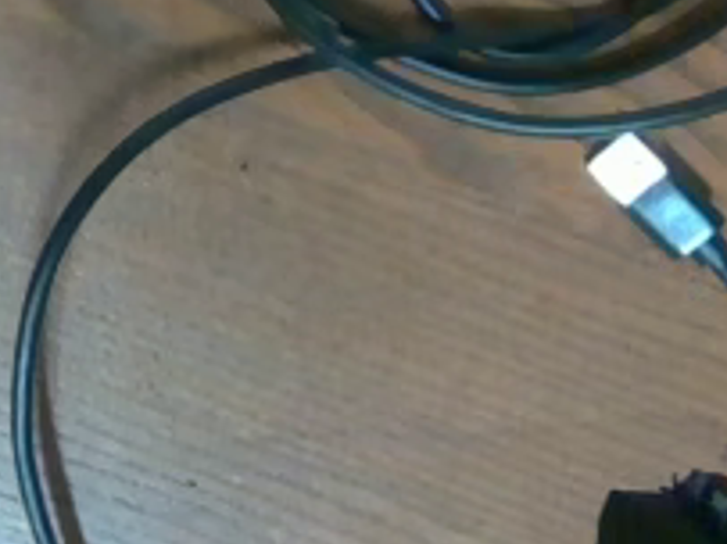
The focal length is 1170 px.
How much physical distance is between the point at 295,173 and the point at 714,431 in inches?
4.62

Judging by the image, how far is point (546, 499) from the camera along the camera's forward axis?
0.978ft

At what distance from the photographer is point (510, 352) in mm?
292

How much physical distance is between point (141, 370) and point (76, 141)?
0.180 feet

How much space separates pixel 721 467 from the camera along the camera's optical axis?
0.309m

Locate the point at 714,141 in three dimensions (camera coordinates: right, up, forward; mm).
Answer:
(79, 32, 299)

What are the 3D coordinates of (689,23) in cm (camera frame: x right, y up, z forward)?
(7.4, 5.9, 29.5)

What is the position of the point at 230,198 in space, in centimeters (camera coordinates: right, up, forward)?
(-3.1, 1.7, 26.9)

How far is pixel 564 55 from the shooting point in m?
0.285

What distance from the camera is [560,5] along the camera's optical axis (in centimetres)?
28.5

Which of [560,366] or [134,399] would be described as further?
[560,366]

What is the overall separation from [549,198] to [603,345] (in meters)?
0.037

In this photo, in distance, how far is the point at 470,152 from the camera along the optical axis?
28.3cm

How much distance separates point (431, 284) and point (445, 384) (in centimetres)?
2.4

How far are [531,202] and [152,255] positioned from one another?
90 millimetres

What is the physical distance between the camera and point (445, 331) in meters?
0.287

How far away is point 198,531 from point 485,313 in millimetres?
84

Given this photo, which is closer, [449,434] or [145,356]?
[145,356]

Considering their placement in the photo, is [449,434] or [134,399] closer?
[134,399]

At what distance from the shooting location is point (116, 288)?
10.40 inches

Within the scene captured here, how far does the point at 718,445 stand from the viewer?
1.011ft
